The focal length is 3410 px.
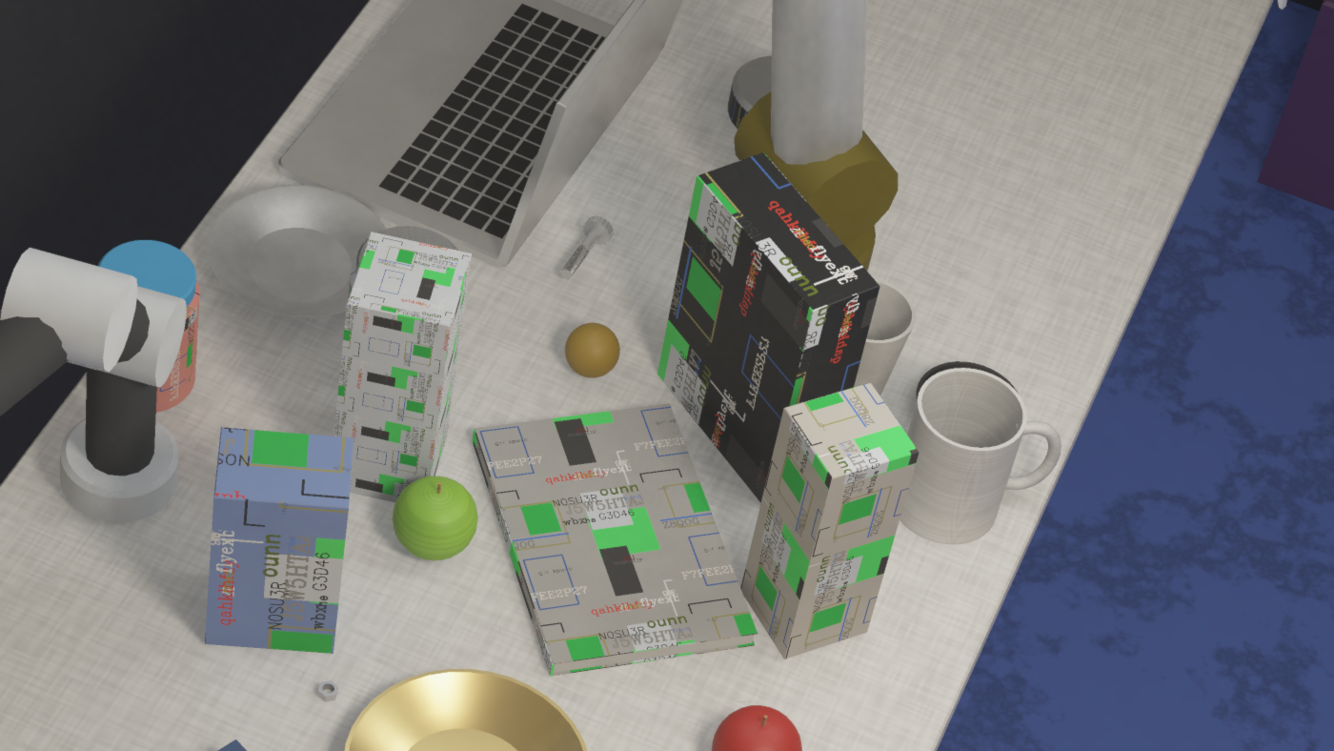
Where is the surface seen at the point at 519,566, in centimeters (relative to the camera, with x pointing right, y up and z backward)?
(-10.7, -13.9, -248.7)

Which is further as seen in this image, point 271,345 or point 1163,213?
point 1163,213

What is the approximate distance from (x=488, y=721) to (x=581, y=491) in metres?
0.22

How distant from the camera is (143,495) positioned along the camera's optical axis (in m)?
2.46

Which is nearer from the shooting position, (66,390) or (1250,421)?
(66,390)

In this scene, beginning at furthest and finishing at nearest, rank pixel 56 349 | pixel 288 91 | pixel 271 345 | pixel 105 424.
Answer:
pixel 288 91 > pixel 271 345 > pixel 105 424 > pixel 56 349

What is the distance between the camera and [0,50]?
9.357ft

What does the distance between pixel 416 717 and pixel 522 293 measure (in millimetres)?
438

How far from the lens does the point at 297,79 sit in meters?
3.65

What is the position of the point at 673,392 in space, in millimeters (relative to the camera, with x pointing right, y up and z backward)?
(5, -13, -2641)

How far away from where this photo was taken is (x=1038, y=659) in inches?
147.14

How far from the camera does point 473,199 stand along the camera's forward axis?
107.87 inches

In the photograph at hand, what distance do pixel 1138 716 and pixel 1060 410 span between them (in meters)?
1.09

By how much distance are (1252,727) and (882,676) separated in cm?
133.3

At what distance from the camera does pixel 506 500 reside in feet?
8.29

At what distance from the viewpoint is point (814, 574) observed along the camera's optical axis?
2.41m

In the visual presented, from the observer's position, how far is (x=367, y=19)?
9.477ft

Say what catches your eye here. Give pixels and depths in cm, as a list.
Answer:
- box (400, 361): 241.9 cm
